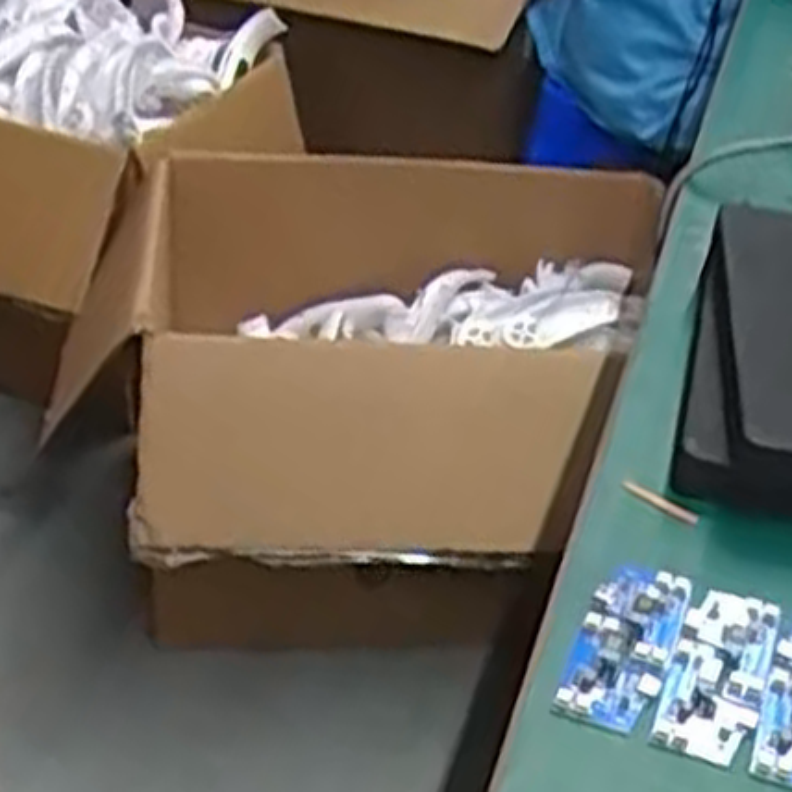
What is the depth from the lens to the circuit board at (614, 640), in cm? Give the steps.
Edges: (649, 569), (596, 726)
Real size across the view ≈ 6.6 cm
Apparent size = √((649 − 596)² + (726 − 569)²) = 166 px
Focal length ≈ 1360 px
Depth = focal length × real size / apparent size = 1360 × 6.6 / 166 = 54.1 cm
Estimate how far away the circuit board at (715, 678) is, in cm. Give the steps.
Edges: (740, 596), (695, 758)
Real size across the view ≈ 6.6 cm
Apparent size = √((740 − 695)² + (758 − 596)²) = 168 px
Depth = focal length × real size / apparent size = 1360 × 6.6 / 168 = 53.4 cm
